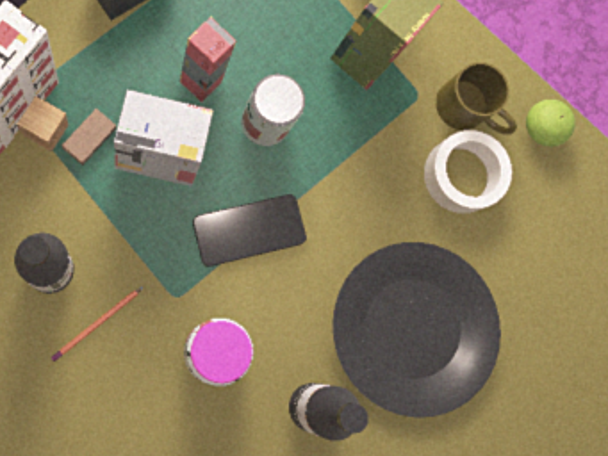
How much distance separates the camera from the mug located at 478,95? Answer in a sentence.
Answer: In this image, the depth of the mug located at 478,95 is roughly 134 centimeters.
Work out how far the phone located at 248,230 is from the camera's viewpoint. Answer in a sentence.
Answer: The z-distance from the camera to the phone located at 248,230 is 125 centimeters.
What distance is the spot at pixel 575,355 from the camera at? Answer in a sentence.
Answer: The photo places the spot at pixel 575,355 at a depth of 132 centimeters.
